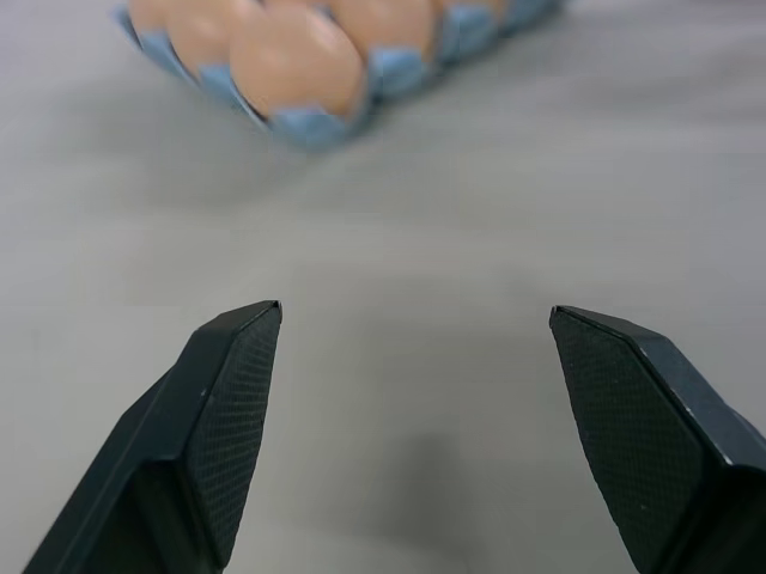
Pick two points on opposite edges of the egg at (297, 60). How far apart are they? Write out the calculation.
Real span: about 5.3 cm
Edge pixels: (230, 62), (362, 60)
Span in pixels = sqrt((362 - 230)^2 + (62 - 60)^2) = 132 px
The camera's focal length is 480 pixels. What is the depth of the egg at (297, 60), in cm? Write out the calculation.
Depth = focal length * real span / span in pixels = 480 * 5.3 / 132 = 19.3 cm
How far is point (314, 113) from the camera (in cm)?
18.9
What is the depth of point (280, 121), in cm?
19.1
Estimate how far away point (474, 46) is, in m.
0.226
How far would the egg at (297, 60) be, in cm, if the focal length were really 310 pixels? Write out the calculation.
Depth = focal length * real span / span in pixels = 310 * 5.3 / 132 = 12.4 cm
